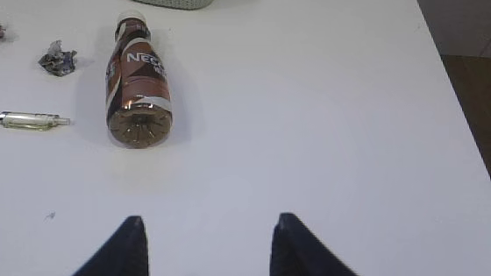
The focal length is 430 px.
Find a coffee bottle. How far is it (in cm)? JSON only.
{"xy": [137, 101], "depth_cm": 36.3}
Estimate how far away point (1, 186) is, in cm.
37.1
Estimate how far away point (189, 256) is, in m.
0.342
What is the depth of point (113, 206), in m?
0.365
